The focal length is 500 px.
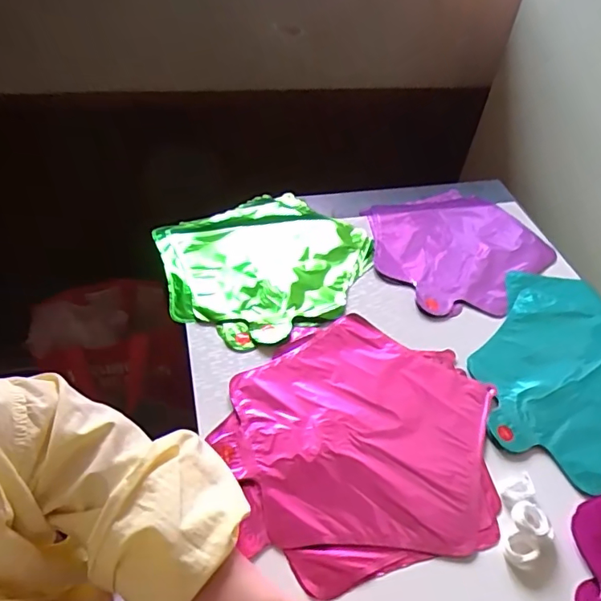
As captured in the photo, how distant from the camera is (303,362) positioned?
503 millimetres

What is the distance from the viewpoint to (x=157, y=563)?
0.303 metres

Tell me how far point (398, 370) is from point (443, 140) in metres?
0.762

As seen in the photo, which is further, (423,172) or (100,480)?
(423,172)

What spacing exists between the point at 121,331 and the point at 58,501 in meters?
0.833

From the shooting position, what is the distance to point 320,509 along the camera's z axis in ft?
1.335

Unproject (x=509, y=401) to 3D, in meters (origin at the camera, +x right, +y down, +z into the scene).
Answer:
(0.205, 0.099, 0.493)

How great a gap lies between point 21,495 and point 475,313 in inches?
18.61

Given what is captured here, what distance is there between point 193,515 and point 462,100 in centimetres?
99.6

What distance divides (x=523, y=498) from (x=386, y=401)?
0.456 ft

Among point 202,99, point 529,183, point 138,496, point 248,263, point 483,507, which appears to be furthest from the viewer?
point 529,183

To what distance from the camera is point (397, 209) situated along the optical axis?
725 mm

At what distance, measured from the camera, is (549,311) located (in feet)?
1.942

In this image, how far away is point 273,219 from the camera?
67.4 cm

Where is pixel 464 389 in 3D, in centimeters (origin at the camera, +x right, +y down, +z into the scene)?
(16.3, 8.8, 50.0)

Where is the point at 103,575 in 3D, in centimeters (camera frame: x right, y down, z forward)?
(-12.8, 17.8, 32.5)

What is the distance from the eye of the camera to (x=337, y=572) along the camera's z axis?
0.380m

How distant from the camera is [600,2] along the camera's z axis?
0.969m

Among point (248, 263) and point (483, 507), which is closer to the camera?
point (483, 507)

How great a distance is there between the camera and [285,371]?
1.628 feet

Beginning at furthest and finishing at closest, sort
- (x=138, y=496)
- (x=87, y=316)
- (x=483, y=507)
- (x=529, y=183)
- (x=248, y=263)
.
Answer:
(x=529, y=183), (x=87, y=316), (x=248, y=263), (x=483, y=507), (x=138, y=496)

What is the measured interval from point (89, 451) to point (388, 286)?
1.244 feet

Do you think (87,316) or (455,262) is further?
(87,316)
